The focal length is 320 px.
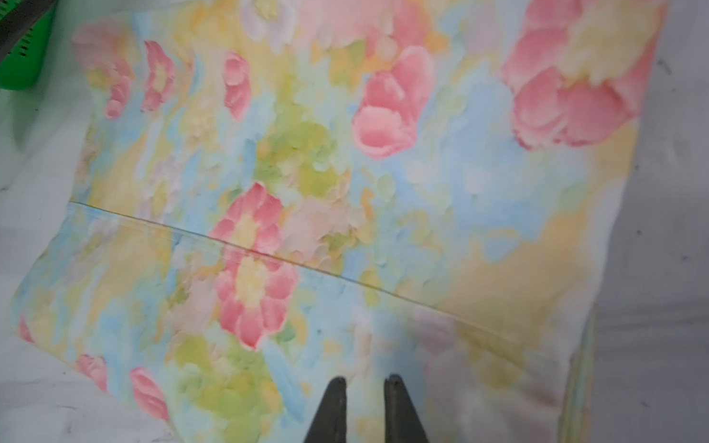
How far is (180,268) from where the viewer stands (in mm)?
172

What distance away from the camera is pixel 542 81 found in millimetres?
87

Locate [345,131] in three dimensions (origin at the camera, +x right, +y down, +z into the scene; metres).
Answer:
(-0.004, -0.034, 0.128)

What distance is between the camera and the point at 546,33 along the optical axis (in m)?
0.085

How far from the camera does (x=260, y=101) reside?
0.512ft

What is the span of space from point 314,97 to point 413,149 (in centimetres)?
5.3

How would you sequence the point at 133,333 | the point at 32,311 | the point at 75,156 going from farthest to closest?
the point at 75,156 → the point at 32,311 → the point at 133,333

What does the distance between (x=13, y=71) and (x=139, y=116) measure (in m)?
0.315

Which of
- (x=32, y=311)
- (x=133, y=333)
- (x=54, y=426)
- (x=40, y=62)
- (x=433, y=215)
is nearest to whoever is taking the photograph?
(x=433, y=215)

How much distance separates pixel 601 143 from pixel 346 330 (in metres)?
0.100

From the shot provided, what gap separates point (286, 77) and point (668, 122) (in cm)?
13.9

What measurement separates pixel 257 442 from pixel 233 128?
0.137 metres

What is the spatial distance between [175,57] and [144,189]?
3.07 inches

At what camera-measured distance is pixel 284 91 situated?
5.76 inches

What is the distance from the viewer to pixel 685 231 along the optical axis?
0.088 metres

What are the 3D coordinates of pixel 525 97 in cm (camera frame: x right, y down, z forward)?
(4.9, -3.4, 8.9)

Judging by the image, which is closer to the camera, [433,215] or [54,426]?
[433,215]

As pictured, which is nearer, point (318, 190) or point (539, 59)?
point (539, 59)

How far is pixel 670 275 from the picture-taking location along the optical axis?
3.50 inches

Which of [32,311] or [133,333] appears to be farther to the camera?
[32,311]

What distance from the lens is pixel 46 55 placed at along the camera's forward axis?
393mm

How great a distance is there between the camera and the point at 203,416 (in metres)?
0.152

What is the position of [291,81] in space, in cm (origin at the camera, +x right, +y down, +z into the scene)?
(-2.8, -5.9, 14.3)
